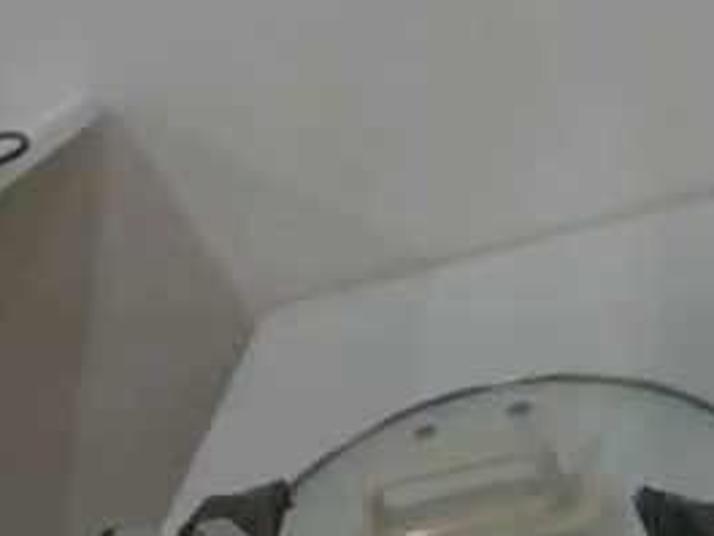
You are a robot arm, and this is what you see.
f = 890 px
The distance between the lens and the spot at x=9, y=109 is 0.702 m.
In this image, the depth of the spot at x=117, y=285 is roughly 0.756 m.
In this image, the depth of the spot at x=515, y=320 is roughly 0.581 m.
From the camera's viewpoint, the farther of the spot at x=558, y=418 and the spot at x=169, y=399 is the spot at x=169, y=399.
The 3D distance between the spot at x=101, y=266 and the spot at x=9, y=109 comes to 0.140 m.
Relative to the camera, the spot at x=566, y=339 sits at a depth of 0.539 m.
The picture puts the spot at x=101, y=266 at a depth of 0.749 m.
